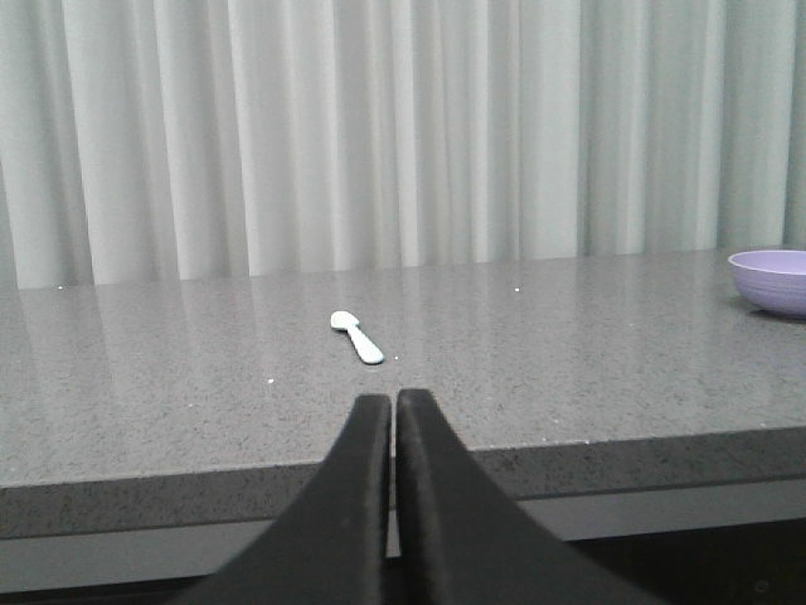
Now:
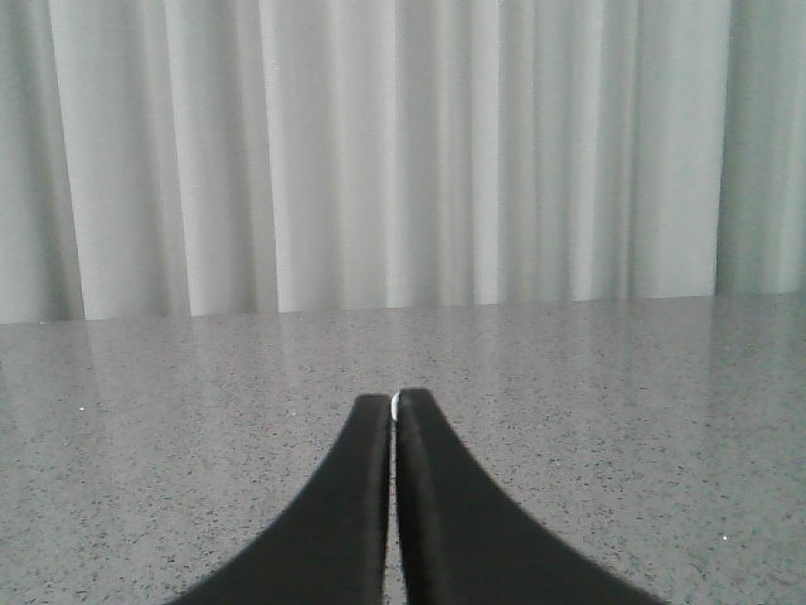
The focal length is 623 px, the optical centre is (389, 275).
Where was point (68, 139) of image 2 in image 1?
[81, 141]
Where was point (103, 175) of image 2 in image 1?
[108, 169]
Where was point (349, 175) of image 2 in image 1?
[302, 167]
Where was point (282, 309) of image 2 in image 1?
[252, 273]
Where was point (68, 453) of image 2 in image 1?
[115, 351]
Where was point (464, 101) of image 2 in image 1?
[388, 110]
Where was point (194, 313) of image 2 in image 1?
[182, 277]
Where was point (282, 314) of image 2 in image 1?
[252, 277]
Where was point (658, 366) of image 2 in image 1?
[515, 295]
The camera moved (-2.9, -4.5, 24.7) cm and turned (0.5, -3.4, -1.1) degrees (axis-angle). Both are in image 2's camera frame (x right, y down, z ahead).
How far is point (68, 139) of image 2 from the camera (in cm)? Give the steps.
In image 1: (81, 141)
Lens distortion: small
Corrected for the turn = (81, 141) rotated by (-0.5, 3.4, 1.1) degrees = (129, 145)
Shift in x = 129 − 68 = 61 px
Pixels from centre = 129 − 389 = -260 px
Depth = (focal length × move right − pixels from centre × move ahead) ÷ shift = (623 × (-2.9) − (-260) × 24.7) ÷ 61 = (-1806.7 − (-6422)) ÷ 61 = 4615.3 ÷ 61 = 75.7 cm
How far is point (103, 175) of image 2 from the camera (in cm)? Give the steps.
In image 1: (108, 169)
Lens distortion: small
Corrected for the turn = (108, 169) rotated by (-0.5, 3.4, 1.1) degrees = (154, 172)
Shift in x = 154 − 103 = 51 px
Pixels from centre = 154 − 389 = -235 px
Depth = (focal length × move right − pixels from centre × move ahead) ÷ shift = (623 × (-2.9) − (-235) × 24.7) ÷ 51 = (-1806.7 − (-5804.5)) ÷ 51 = 3997.8 ÷ 51 = 78.4 cm
